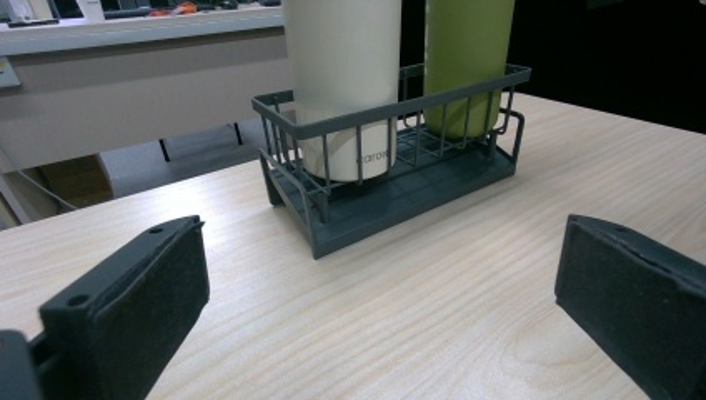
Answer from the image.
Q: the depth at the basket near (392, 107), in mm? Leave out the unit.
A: 257
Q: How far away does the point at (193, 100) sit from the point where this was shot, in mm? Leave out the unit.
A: 1425
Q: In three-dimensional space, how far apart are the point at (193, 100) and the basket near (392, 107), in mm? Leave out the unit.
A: 1379
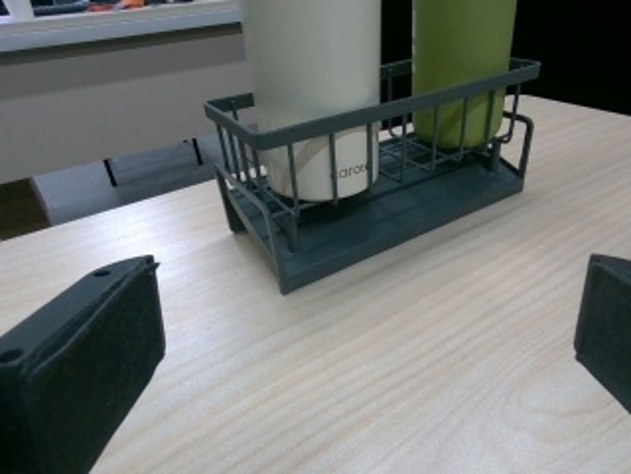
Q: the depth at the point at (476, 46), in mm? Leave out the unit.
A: 291
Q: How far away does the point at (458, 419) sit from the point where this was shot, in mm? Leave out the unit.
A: 193
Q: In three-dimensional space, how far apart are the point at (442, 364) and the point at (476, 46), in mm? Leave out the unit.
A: 216
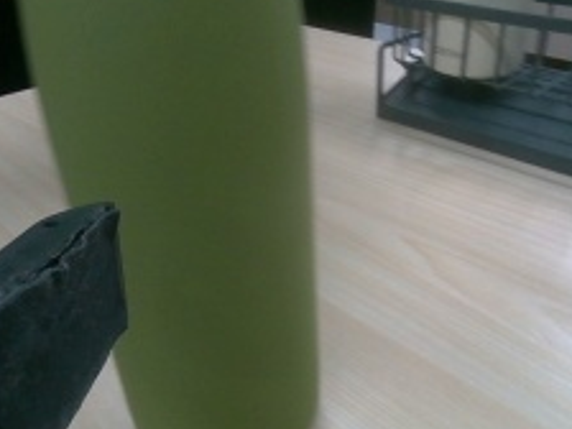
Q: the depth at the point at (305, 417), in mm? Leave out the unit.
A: 202
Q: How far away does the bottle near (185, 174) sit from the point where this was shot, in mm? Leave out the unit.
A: 134
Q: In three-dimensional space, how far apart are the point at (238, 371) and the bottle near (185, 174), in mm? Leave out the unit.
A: 67
